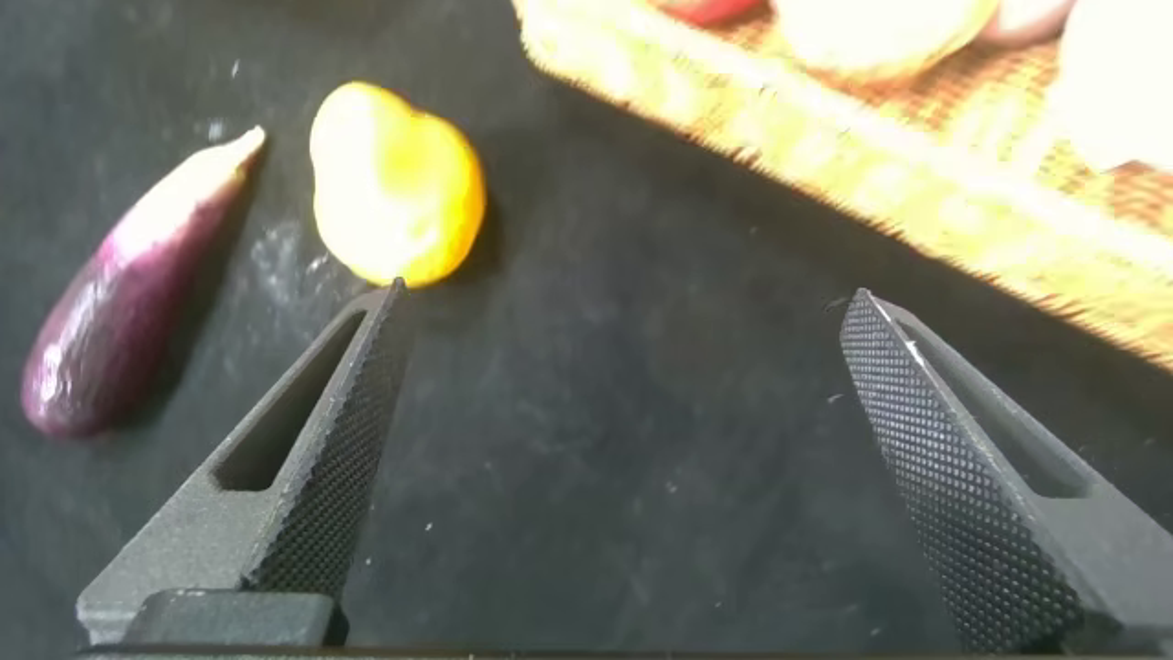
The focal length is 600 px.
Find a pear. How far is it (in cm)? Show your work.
Location: (398, 184)
Edges: (314, 184), (484, 184)
Span in pixels = 484 − 314 = 170 px
Actual span ≈ 6.9 cm
Depth = focal length × actual span ÷ span in pixels = 600 × 6.9 ÷ 170 = 24.4 cm
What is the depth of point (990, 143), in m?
0.241
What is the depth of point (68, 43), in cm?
34.7
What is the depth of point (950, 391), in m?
0.094
